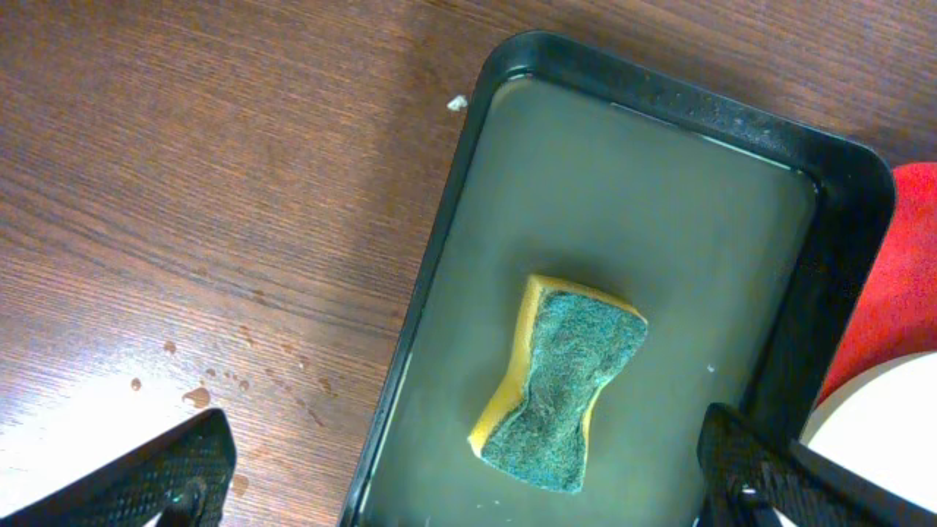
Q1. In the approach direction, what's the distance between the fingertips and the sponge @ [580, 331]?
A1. 0.110 m

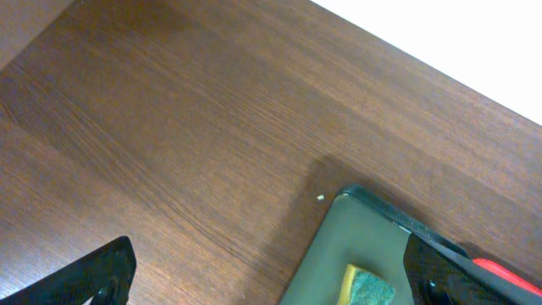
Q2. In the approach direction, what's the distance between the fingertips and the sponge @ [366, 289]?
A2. 0.148 m

